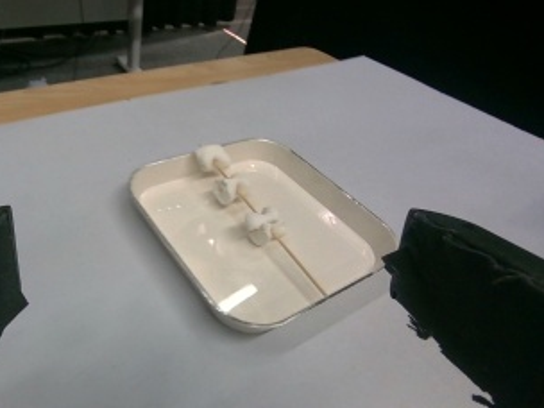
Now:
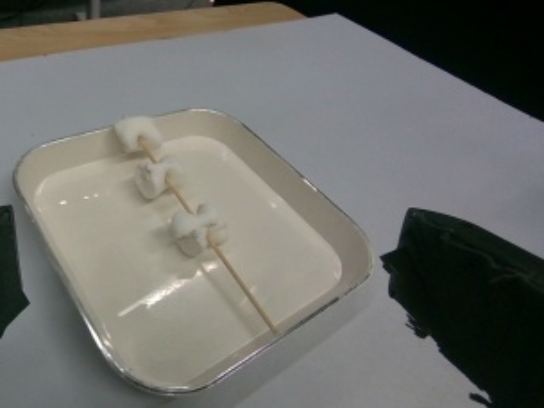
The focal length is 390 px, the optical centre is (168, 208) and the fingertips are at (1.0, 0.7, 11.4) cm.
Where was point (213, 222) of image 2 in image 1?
[276, 220]
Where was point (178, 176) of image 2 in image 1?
[245, 187]
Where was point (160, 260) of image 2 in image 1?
[236, 248]
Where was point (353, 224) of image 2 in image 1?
[382, 223]
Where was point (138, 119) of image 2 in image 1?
[212, 146]
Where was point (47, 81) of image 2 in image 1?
[133, 119]
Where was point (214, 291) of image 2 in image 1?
[278, 270]
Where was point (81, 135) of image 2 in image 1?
[171, 158]
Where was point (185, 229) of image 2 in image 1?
[255, 224]
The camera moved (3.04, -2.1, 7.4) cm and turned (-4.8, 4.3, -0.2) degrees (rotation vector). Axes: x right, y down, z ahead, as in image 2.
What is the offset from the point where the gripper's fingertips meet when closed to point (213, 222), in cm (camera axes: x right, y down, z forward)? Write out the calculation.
In image 1: (276, 220)
Lens distortion: small
Corrected for the turn = (276, 220) rotated by (4.8, -4.3, 0.2) degrees = (245, 188)
Disparity in y = 188 - 222 = -34 px
Pixels from centre = 188 - 208 = -20 px
Depth = (focal length * move down - pixels from centre * move ahead) / disparity = (390 * (-2.1) - (-20) * 7.4) / (-34) = (-819 - (-148)) / (-34) = -671 / (-34) = 19.7 cm
Right of the camera = (x - centre x) * depth / focal length = (213 - 168) * 19.7 / 390 = 2.3 cm
Down from the camera = (y - centre y) * depth / focal length = (222 - 208) * 19.7 / 390 = 0.7 cm
Offset = (right, down, depth) - fingertips = (2.3, 0.7, 19.7) - (1.0, 0.7, 11.4) = (1.3, 0.0, 8.3) cm
Between the fingers? no
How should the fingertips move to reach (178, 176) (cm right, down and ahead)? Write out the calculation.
In image 1: (245, 187)
Lens distortion: small
Corrected for the turn = (245, 187) rotated by (4.8, -4.3, 0.2) degrees = (216, 155)
Disparity in x = 216 - 178 = 38 px
Pixels from centre = 216 - 168 = 48 px
Depth = (focal length * move right - pixels from centre * move ahead) / disparity = (390 * 3.04 - 48 * 7.4) / 38 = (1185.6 - 355.2) / 38 = 830.4 / 38 = 21.9 cm
Right of the camera = (x - centre x) * depth / focal length = (178 - 168) * 21.9 / 390 = 0.6 cm
Down from the camera = (y - centre y) * depth / focal length = (176 - 208) * 21.9 / 390 = -1.8 cm
Offset = (right, down, depth) - fingertips = (0.6, -1.8, 21.9) - (1.0, 0.7, 11.4) = (-0.4, -2.5, 10.5) cm
Between the fingers? no
